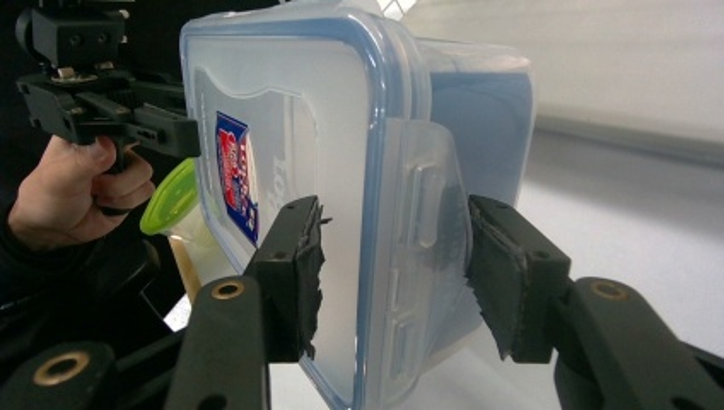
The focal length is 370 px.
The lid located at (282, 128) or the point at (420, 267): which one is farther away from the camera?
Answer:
lid located at (282, 128)
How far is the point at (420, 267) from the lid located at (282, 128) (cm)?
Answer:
8.3
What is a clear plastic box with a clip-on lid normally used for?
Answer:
Storing food
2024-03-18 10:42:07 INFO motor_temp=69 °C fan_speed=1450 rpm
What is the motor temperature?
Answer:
69 °C
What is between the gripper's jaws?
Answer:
The edge of a clear plastic container
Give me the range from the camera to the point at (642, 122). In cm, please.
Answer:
20.0
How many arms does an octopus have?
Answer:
An octopus has eight arms.
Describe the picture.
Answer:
Black gripper jaws are around the edge of a clear plastic container, while a hand holds another black device nearby.
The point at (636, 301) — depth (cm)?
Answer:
6.4
